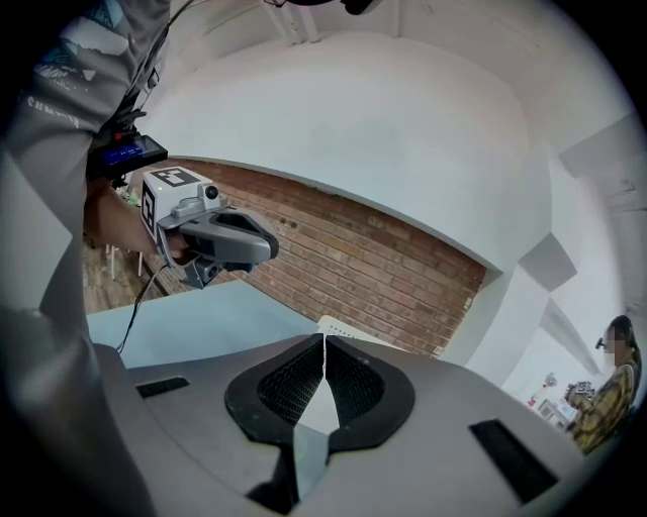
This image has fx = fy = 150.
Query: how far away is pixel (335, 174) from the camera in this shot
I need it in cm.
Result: Roughly 63.3 cm.
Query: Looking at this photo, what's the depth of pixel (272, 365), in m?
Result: 0.067 m.
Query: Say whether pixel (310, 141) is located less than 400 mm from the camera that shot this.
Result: Nope
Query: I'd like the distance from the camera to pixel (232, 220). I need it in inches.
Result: It's 6.9 in away.
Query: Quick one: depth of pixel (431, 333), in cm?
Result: I'd estimate 68.5 cm.
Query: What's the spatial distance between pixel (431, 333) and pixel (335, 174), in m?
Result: They're about 0.948 m apart.
